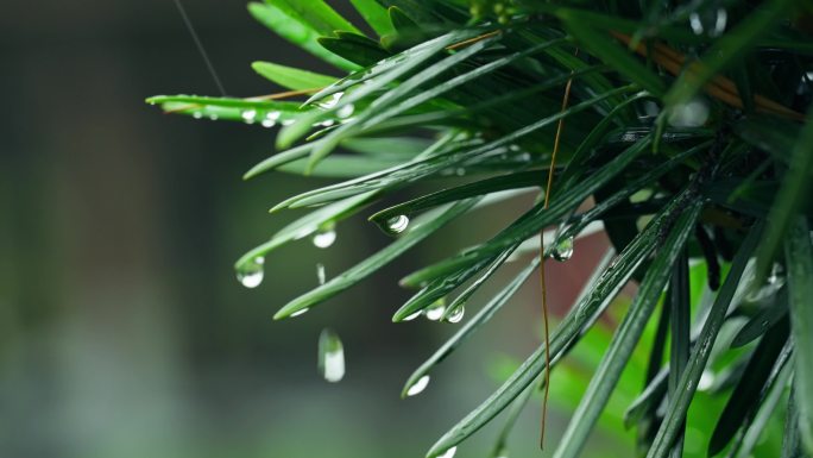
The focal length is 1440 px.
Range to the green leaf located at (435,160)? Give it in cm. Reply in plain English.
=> Measured from the camera, the green leaf located at (435,160) is 21 centimeters away.
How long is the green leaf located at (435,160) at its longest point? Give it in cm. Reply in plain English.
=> End to end, the green leaf located at (435,160) spans about 5 centimeters.
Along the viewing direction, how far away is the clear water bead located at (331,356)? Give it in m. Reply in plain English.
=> In this image, the depth of the clear water bead located at (331,356) is roughly 0.23 meters.
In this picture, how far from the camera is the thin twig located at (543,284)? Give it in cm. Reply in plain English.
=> From the viewpoint of this photo, the thin twig located at (543,284) is 20 centimeters away.
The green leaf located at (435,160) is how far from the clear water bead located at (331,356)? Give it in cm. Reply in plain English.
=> The estimated distance from the green leaf located at (435,160) to the clear water bead located at (331,356) is 4 centimeters.
